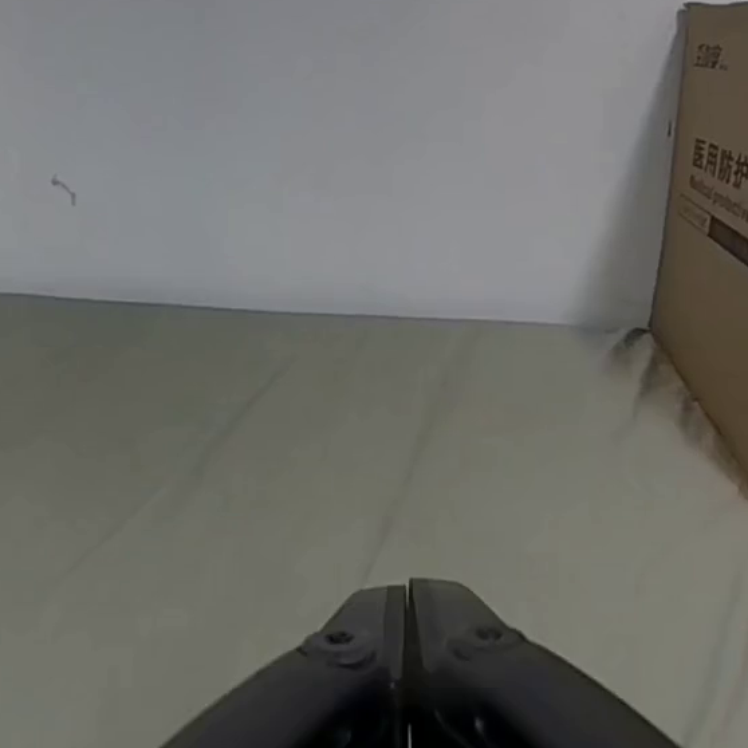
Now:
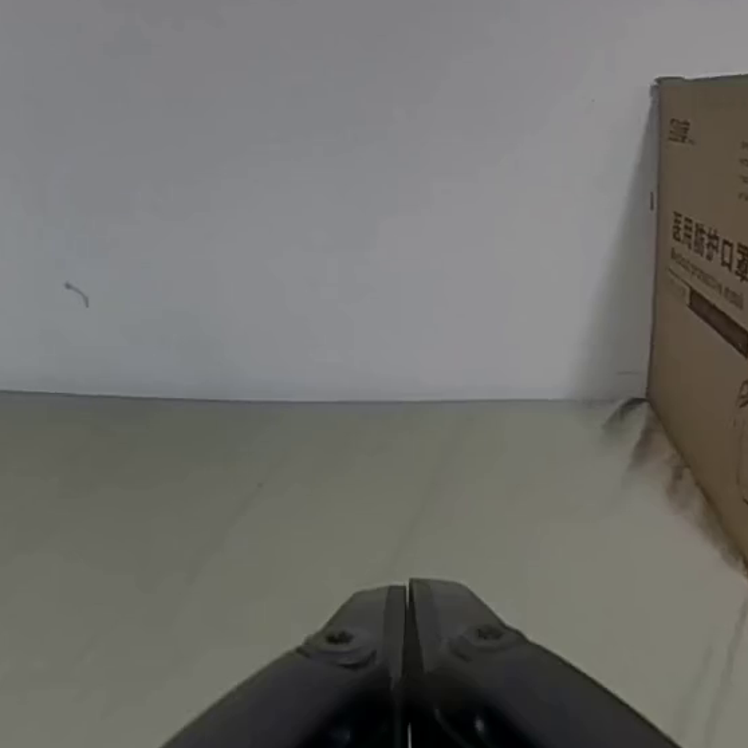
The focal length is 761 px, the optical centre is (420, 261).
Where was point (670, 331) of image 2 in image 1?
[684, 261]
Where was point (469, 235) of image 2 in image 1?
[482, 148]
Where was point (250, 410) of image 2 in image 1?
[242, 319]
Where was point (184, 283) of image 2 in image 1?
[179, 182]
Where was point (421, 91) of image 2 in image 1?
out of view
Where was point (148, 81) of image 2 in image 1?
out of view
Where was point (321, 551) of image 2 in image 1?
[326, 466]
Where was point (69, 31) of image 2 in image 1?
out of view
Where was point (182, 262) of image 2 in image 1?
[179, 160]
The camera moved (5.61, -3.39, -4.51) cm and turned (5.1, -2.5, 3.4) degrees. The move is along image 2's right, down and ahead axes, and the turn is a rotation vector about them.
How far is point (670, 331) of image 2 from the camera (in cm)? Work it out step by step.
In image 1: (684, 261)
Lens distortion: too large to triangulate
Depth by eye ≈ 105.0 cm
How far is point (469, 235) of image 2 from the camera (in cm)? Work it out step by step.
In image 1: (482, 148)
Lens distortion: small
Without the rotation = (482, 148) rotated by (-5.1, 2.5, -3.4) degrees = (510, 212)
Parallax in x = 510 - 469 = 41 px
Pixels from centre = 510 - 420 = 90 px
Depth = (focal length * move right - pixels from centre * move ahead) / parallax = (761 * 5.61 - 90 * (-4.51)) / 41 = (4269.21 - (-405.9)) / 41 = 4675.11 / 41 = 114.0 cm
